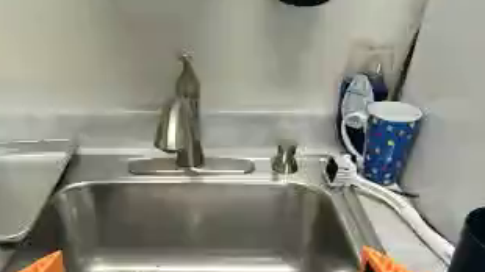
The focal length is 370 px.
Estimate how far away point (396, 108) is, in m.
0.66
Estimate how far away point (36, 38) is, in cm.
73.0
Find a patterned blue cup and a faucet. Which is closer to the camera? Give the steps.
Patterned blue cup: pixel (393, 119), depth ≈ 62.6 cm
Faucet: pixel (179, 130), depth ≈ 51.0 cm
Comparison: 51.0 < 62.6
Closer to the camera: faucet
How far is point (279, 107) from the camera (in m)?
0.80
